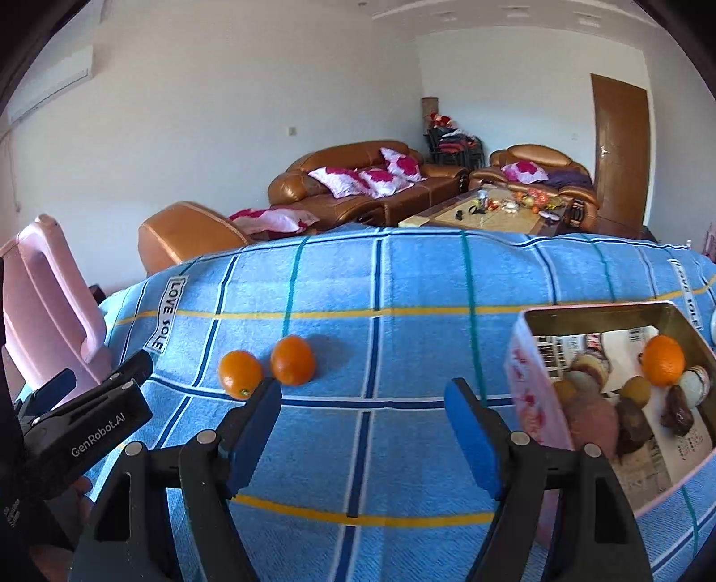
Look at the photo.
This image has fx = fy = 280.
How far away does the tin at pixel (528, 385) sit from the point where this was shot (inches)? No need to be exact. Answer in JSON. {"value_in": 5}
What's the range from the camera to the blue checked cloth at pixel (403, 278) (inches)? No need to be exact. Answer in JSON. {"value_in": 9}
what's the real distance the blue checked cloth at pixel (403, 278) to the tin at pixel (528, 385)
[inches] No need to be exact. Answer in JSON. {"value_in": 5}
